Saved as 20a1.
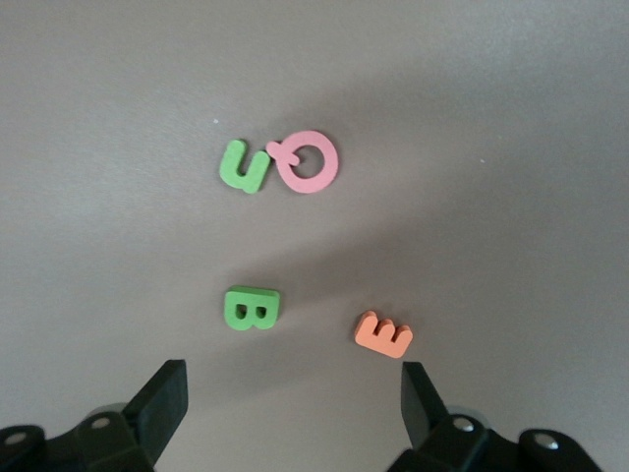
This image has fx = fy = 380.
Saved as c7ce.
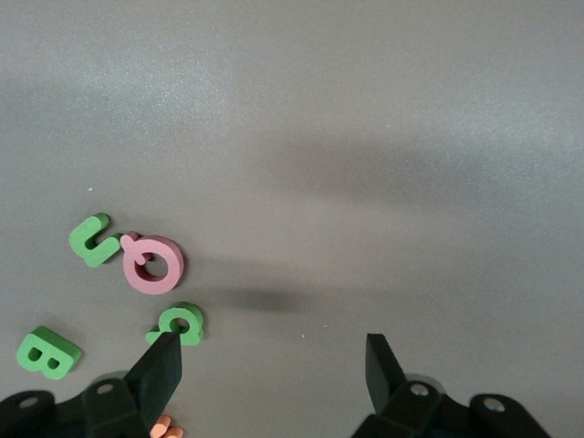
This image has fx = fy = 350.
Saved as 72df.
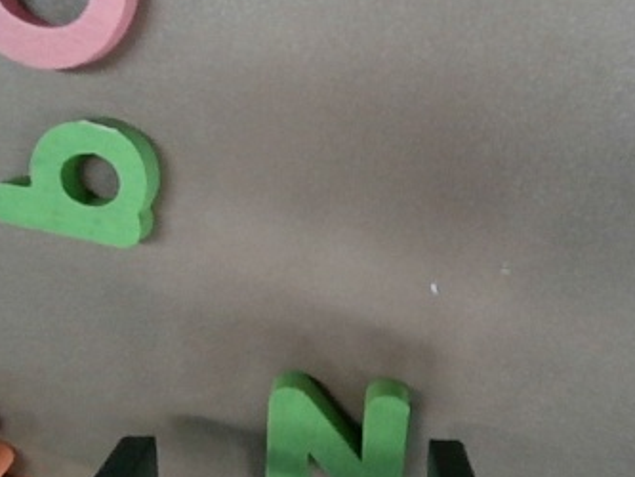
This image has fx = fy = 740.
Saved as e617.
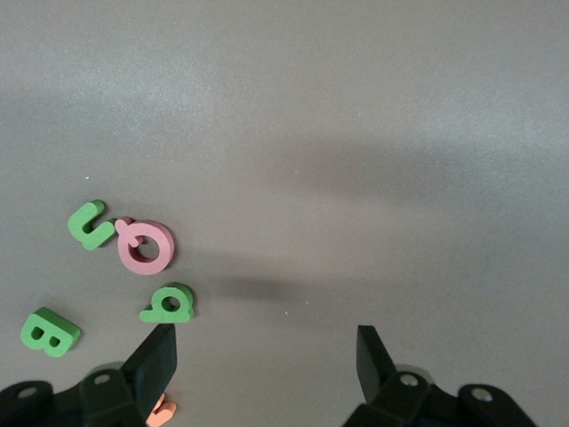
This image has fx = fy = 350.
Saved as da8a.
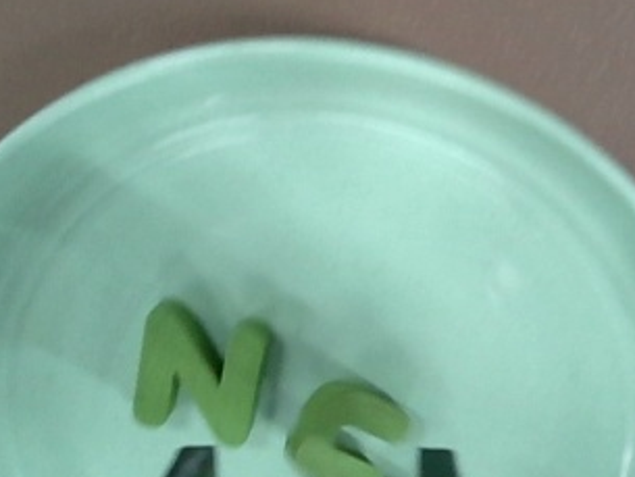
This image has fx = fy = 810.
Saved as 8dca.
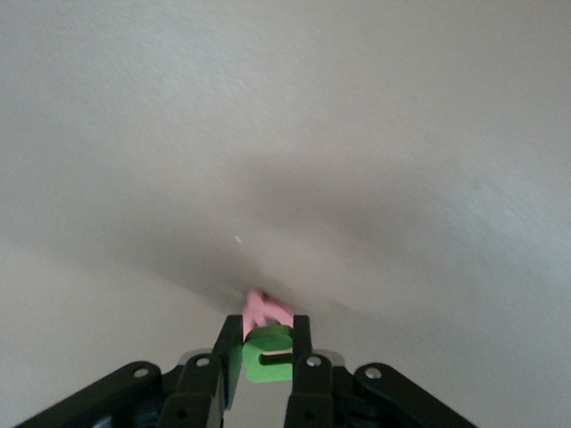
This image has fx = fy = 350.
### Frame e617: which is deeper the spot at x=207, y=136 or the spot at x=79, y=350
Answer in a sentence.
Depth comparison of the spot at x=207, y=136 and the spot at x=79, y=350: the farther is the spot at x=79, y=350.

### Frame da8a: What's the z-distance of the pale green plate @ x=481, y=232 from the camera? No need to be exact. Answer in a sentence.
Along the camera's viewing axis, the pale green plate @ x=481, y=232 is 184mm out.

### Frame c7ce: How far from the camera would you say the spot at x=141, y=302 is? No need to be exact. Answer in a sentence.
From where the picture was taken, the spot at x=141, y=302 is about 209mm away.

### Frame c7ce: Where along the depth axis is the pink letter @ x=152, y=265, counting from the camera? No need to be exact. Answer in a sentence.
The pink letter @ x=152, y=265 sits 202mm from the camera.

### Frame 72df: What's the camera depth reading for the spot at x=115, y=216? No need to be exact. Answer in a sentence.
Seen from the camera, the spot at x=115, y=216 lies at a depth of 147mm.

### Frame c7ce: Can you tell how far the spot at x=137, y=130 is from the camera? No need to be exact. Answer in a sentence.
Measured from the camera, the spot at x=137, y=130 is 184mm away.

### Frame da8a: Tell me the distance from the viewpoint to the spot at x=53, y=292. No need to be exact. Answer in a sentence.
The camera's distance to the spot at x=53, y=292 comes out to 200mm.

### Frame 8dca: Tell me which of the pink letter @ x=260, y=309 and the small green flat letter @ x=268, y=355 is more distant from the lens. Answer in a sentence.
Between the pink letter @ x=260, y=309 and the small green flat letter @ x=268, y=355, the one lying at greater depth is the pink letter.

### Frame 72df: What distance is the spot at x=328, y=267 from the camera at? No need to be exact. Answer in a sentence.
From the lens, the spot at x=328, y=267 is about 154mm away.

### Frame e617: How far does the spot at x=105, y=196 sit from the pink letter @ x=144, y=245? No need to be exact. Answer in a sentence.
A straight line from the pink letter @ x=144, y=245 to the spot at x=105, y=196 would be 37mm long.

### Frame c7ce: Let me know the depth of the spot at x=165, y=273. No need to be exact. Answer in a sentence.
As far as I can tell, the spot at x=165, y=273 is 203mm from the camera.

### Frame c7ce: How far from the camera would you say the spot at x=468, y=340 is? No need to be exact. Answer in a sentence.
The spot at x=468, y=340 lies at roughly 212mm from the camera.

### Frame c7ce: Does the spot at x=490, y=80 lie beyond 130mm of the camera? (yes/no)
yes

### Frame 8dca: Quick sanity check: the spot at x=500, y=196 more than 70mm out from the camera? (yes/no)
yes

